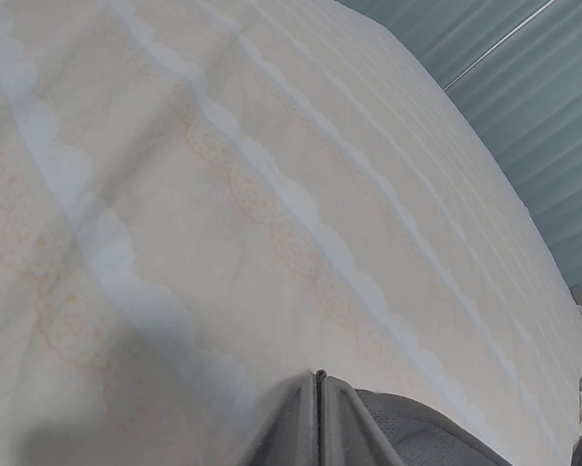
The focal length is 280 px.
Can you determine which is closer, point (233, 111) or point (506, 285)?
point (233, 111)

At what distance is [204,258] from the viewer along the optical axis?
9.4 cm

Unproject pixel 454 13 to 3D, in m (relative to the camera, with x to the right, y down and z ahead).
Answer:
(0.667, -0.949, 0.867)

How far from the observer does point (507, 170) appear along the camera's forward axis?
0.996 m

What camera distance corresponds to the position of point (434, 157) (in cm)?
31.2

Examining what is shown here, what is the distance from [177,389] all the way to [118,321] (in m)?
0.025

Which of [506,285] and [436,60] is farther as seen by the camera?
[436,60]

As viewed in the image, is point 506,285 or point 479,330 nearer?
point 479,330

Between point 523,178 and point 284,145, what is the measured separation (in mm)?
1323

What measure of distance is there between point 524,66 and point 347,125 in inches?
48.36

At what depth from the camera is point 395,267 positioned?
15.3cm

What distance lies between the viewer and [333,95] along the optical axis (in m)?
0.221

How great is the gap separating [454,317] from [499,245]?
23.7cm

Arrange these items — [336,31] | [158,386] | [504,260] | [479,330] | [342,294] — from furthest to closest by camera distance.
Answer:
[336,31], [504,260], [479,330], [342,294], [158,386]

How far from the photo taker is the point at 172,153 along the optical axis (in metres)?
0.106

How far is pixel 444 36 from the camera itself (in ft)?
3.077

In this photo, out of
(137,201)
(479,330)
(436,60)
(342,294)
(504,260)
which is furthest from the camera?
(436,60)

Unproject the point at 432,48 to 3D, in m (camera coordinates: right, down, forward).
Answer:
(0.603, -0.823, 0.987)

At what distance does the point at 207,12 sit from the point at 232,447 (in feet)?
0.880

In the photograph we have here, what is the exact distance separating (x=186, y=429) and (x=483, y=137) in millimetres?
1378

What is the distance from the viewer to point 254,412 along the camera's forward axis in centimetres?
7.7

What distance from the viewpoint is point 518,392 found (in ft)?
0.578

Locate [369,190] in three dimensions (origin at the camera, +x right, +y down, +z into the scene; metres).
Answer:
(0.052, -0.029, 0.178)
